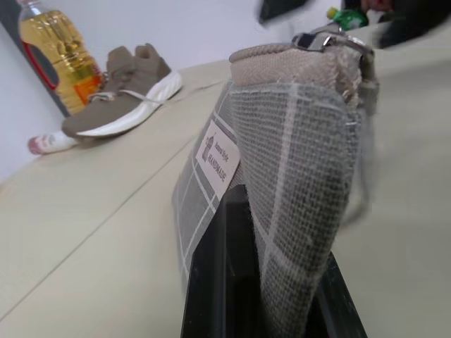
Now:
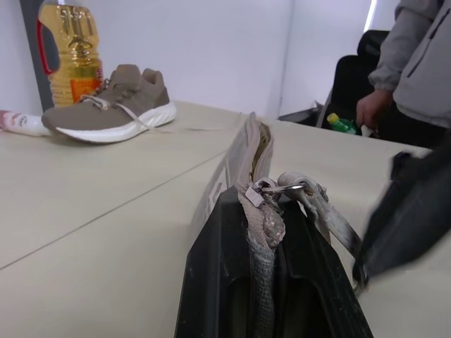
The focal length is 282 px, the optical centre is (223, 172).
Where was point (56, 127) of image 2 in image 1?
[77, 133]
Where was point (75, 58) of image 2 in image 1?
[68, 63]
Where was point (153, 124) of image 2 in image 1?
[164, 98]
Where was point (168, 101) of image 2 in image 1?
[169, 70]
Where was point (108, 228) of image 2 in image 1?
[145, 202]
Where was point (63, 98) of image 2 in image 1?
[75, 105]
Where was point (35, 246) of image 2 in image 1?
[89, 236]
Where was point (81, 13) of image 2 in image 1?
[55, 17]
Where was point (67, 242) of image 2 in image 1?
[113, 225]
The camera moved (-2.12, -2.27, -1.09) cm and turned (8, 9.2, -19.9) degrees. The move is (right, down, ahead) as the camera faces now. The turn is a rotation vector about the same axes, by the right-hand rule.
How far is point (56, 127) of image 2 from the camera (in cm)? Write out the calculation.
In image 1: (77, 133)
Lens distortion: small
Corrected for the turn = (77, 133) rotated by (-8, -9.2, 19.9) degrees = (37, 111)
Shift in x = 37 − 56 = -19 px
Pixels from centre = 37 − 223 = -186 px
Depth = (focal length × move right − pixels from centre × move ahead) / shift = (282 × (-2.12) − (-186) × (-1.09)) / (-19) = (-597.84 − 202.74) / (-19) = -800.58 / (-19) = 42.1 cm
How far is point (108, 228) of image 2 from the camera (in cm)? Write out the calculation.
In image 1: (145, 202)
Lens distortion: small
Corrected for the turn = (145, 202) rotated by (-8, -9.2, 19.9) degrees = (79, 206)
Shift in x = 79 − 108 = -29 px
Pixels from centre = 79 − 223 = -144 px
Depth = (focal length × move right − pixels from centre × move ahead) / shift = (282 × (-2.12) − (-144) × (-1.09)) / (-29) = (-597.84 − 156.96) / (-29) = -754.8 / (-29) = 26.0 cm
